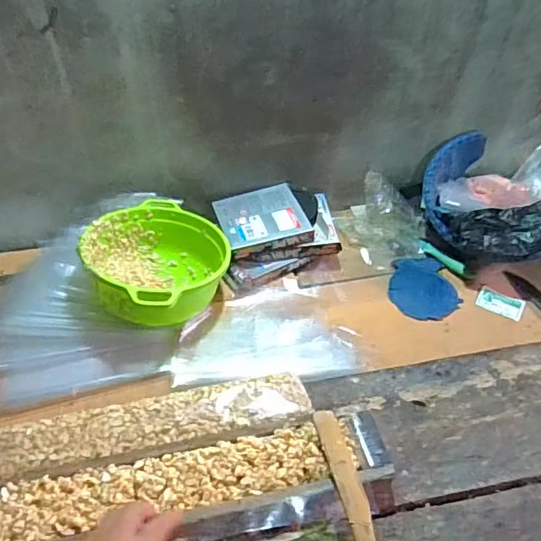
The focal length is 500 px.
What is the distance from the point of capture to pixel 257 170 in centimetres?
85.4

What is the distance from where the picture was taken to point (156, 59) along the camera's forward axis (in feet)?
2.235

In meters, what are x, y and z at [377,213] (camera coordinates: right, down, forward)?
(0.187, -0.099, 0.886)

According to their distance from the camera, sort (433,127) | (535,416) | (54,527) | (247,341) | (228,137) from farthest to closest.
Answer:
(433,127)
(228,137)
(247,341)
(535,416)
(54,527)

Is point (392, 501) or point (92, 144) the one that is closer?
point (392, 501)

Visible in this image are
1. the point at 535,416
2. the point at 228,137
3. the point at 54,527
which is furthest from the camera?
the point at 228,137

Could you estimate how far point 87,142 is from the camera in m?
0.742

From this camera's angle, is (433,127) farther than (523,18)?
Yes

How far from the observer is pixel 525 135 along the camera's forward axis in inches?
36.20

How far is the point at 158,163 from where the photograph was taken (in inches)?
31.27

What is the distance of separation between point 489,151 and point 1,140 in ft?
2.705

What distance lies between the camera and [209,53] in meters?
0.690

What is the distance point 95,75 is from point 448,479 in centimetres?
67.1

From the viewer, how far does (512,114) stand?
2.929ft

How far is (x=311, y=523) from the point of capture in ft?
1.663

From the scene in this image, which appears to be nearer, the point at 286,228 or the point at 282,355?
the point at 282,355

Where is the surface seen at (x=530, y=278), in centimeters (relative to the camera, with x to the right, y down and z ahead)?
(42.0, 1.4, 82.8)

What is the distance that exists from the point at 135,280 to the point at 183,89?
11.37 inches

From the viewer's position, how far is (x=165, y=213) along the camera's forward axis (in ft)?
2.595

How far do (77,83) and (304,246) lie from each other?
408mm

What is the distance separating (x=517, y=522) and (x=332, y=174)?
1.934 feet

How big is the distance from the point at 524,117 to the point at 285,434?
713mm

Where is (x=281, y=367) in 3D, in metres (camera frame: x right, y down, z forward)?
(0.014, 0.134, 0.686)
